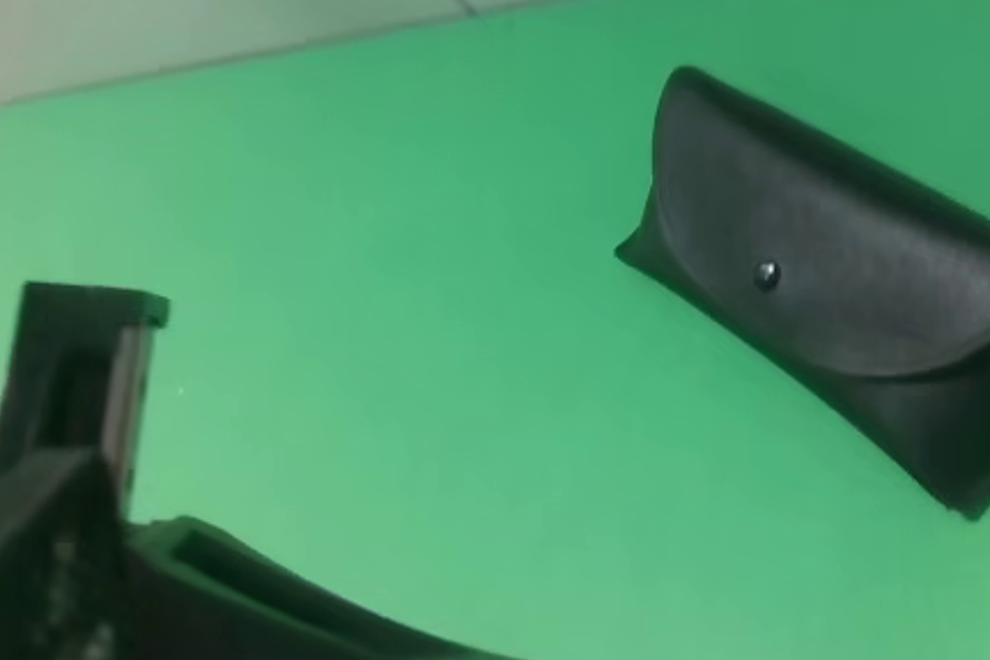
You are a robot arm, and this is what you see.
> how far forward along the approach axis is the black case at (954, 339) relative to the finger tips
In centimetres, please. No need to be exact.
22 centimetres.
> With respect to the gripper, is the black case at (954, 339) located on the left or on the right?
Right.
